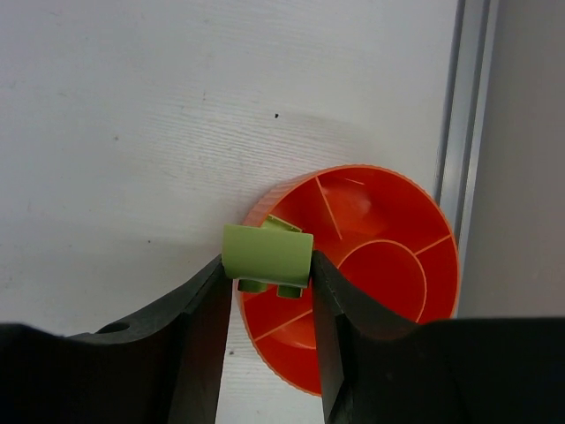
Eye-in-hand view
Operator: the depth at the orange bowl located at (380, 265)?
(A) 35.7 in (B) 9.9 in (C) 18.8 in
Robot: (B)
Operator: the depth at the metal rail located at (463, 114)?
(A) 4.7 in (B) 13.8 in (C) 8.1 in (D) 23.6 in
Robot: (B)
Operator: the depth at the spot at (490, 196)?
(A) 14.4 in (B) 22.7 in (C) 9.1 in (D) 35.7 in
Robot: (A)
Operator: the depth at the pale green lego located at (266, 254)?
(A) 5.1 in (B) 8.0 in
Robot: (A)
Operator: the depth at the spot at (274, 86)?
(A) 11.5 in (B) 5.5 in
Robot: (A)
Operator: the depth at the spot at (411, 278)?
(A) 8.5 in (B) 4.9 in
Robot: (A)
